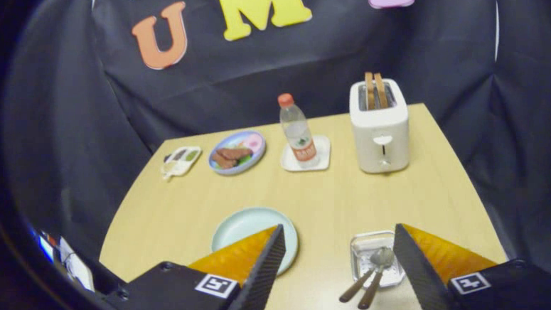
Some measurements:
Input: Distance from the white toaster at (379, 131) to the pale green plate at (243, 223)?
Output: Around 0.389 metres
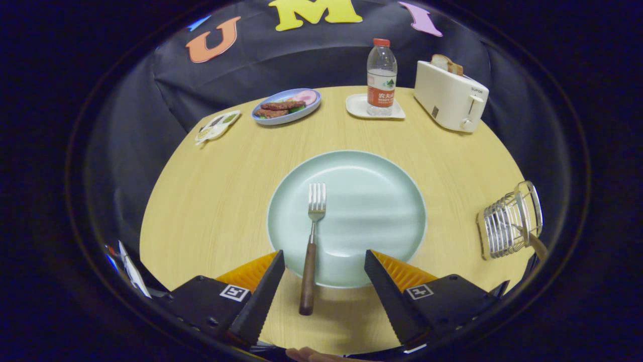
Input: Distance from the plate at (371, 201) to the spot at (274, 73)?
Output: Around 0.696 metres
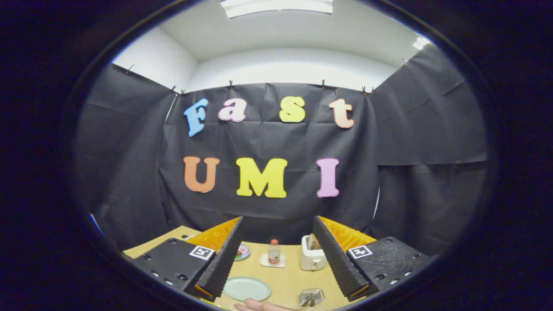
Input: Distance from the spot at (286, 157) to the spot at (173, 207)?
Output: Around 1.076 metres
